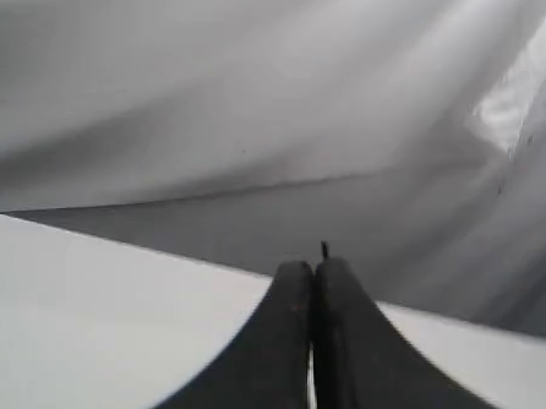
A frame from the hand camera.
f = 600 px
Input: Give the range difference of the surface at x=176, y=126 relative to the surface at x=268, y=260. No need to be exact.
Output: about -16 cm
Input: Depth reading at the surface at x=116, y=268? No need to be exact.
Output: about 68 cm
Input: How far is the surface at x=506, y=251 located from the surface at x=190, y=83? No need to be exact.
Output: about 74 cm
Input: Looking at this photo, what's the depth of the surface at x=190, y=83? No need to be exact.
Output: about 97 cm
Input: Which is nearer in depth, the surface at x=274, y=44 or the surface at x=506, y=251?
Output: the surface at x=274, y=44
